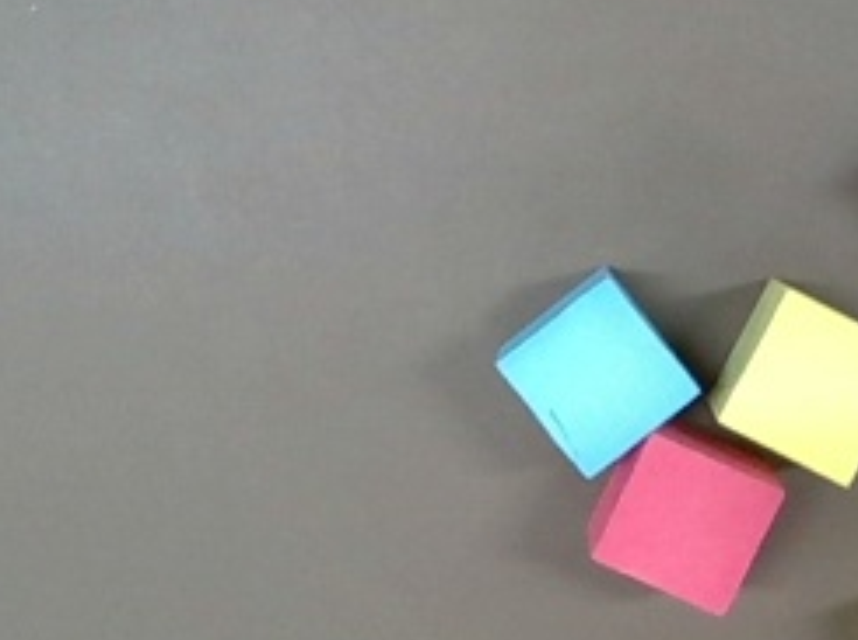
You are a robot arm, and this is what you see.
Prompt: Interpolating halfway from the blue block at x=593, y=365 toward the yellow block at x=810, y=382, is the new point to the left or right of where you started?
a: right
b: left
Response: a: right

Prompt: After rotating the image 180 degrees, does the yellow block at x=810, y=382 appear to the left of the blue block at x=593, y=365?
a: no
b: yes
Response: b: yes

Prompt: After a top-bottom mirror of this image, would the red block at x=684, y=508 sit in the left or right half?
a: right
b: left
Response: a: right

